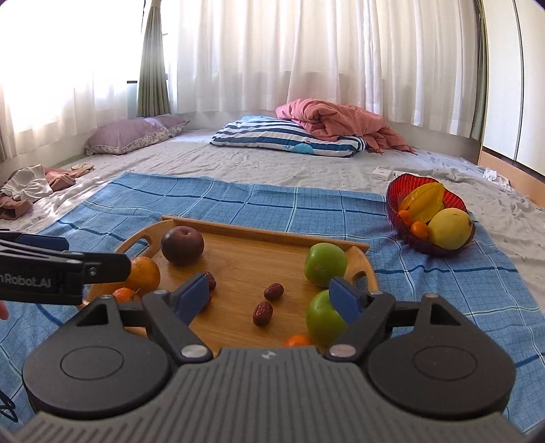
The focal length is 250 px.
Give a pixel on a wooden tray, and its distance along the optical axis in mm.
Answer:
(245, 259), 387 mm

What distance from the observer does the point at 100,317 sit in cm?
7.2

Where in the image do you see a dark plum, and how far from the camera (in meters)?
(182,245), 0.353 meters

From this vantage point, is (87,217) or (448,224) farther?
(87,217)

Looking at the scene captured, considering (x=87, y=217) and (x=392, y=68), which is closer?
(x=87, y=217)

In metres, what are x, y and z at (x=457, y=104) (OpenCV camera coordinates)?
(1.273, -0.760, 1.250)

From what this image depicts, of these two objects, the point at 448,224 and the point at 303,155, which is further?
the point at 303,155

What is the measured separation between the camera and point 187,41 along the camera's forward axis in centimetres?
142.8

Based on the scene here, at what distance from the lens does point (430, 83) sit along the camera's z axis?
1260mm

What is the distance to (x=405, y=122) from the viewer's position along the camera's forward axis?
1426mm

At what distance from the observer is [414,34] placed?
1134mm

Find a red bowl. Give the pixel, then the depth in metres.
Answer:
(397, 198), 0.499 metres

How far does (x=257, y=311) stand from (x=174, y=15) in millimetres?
1986

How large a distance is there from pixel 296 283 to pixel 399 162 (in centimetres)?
95.4

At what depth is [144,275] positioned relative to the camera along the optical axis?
0.918 feet

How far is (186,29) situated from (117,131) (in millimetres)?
923

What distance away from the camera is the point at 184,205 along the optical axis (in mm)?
559

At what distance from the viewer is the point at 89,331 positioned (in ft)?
0.18

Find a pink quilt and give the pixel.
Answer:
[341, 119]

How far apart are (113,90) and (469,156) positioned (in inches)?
96.53

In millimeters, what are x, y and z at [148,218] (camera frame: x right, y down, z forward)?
(-250, 5, 481)
